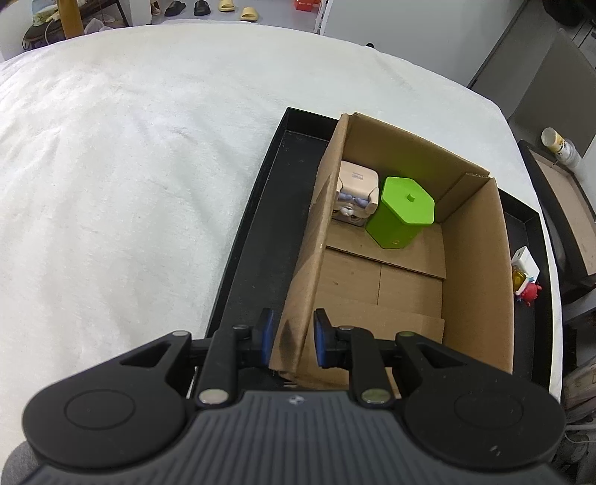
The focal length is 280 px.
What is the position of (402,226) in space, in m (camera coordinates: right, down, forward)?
(0.085, -0.019, 0.209)

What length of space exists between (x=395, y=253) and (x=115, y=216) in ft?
0.859

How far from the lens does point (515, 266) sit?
10.39 inches

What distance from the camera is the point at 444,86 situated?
0.431m

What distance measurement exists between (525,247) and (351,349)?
0.345m

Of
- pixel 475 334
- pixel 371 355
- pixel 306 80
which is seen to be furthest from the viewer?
pixel 306 80

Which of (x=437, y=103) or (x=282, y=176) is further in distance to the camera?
(x=437, y=103)

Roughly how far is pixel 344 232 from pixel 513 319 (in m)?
0.157

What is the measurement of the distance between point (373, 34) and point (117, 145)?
54.53 inches

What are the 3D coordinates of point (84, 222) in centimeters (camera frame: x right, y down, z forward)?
(-20.4, -2.6, 21.2)

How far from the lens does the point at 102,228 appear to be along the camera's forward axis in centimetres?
21.3

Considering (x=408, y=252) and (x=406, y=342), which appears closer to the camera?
(x=406, y=342)

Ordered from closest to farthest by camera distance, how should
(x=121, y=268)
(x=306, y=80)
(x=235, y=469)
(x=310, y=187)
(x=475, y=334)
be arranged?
(x=235, y=469)
(x=475, y=334)
(x=121, y=268)
(x=310, y=187)
(x=306, y=80)

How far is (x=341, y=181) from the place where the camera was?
215 millimetres

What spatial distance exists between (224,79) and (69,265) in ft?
1.000

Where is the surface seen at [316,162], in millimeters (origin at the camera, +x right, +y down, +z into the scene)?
(22, -92, 282)

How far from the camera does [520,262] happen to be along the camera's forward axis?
26.7 centimetres

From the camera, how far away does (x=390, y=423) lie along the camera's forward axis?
0.161 feet

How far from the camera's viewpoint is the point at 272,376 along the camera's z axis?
7.32 inches

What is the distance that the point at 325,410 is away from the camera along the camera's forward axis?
5.5 cm

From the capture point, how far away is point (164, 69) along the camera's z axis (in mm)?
326

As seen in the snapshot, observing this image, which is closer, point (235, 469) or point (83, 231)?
point (235, 469)

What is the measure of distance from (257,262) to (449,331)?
177 millimetres
